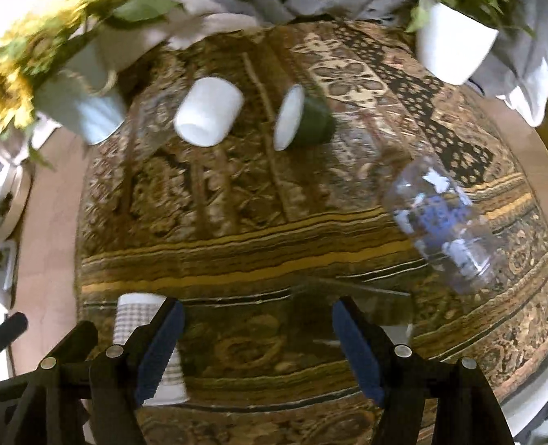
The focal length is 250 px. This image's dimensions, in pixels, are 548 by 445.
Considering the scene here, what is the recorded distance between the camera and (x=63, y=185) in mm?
312

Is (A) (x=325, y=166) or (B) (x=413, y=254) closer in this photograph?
(B) (x=413, y=254)

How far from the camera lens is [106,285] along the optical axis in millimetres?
234

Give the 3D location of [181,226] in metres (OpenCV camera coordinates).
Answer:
(-0.097, 0.004, 0.252)

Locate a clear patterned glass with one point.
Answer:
[442, 224]

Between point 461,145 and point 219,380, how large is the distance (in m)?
0.399

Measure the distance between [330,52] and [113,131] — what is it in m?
0.386

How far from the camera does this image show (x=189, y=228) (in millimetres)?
250

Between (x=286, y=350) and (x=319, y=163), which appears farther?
(x=319, y=163)

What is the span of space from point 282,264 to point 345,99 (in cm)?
23.6

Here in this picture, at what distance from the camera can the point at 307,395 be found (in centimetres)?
17.9

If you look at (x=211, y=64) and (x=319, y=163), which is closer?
(x=319, y=163)

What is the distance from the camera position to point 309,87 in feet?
1.033

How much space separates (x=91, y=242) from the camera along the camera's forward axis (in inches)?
10.17

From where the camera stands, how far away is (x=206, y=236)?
24.5 centimetres

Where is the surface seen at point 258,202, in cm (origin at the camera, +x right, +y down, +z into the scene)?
(-1.6, -2.0, 25.3)

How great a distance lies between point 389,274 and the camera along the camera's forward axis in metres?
0.212

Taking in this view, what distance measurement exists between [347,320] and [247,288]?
136 mm
